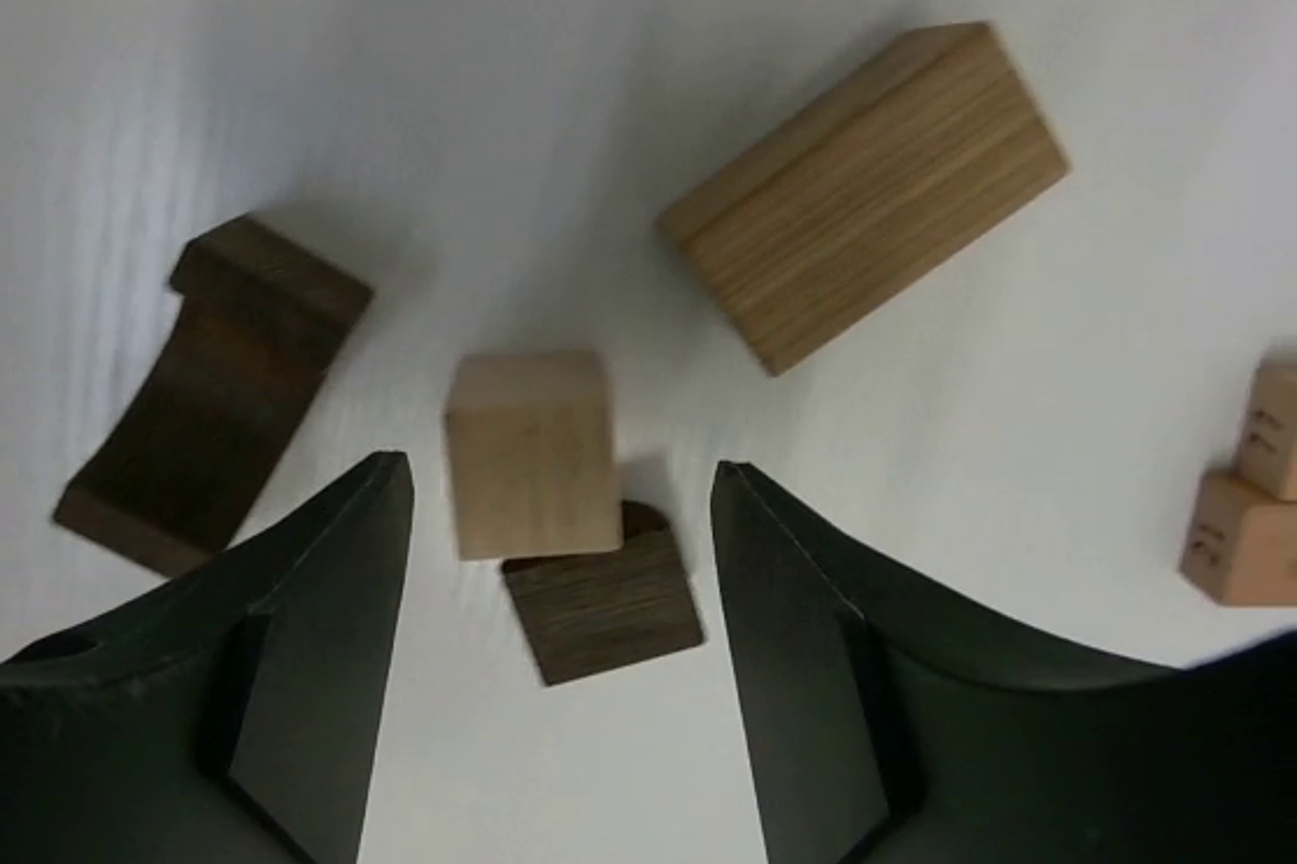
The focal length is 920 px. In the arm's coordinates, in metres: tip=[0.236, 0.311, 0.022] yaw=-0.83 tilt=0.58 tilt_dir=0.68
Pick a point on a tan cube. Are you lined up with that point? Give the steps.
Tan cube: pixel (529, 429)
Going straight down, the gripper lands at: (549, 469)
Offset right in the picture ≈ -0.004 m
Offset up in the picture ≈ 0.008 m
Picture right, in the arm's axes = (cos(yaw), sin(yaw)) = (cos(-0.83), sin(-0.83)) = (0.675, -0.738)
Picture up, in the arm's axes = (-sin(yaw), cos(yaw)) = (0.738, 0.675)
Move = offset right · picture right + offset up · picture up = -0.004 · (0.675, -0.738) + 0.008 · (0.738, 0.675) = (0.003, 0.008) m
Goal = tip + move = (0.236, 0.311) + (0.003, 0.008) = (0.239, 0.319) m
Length of the move = √(0.003² + 0.008²) = 0.009 m
Lined up (within 0.02 m)? 0.009 < 0.02, so yes
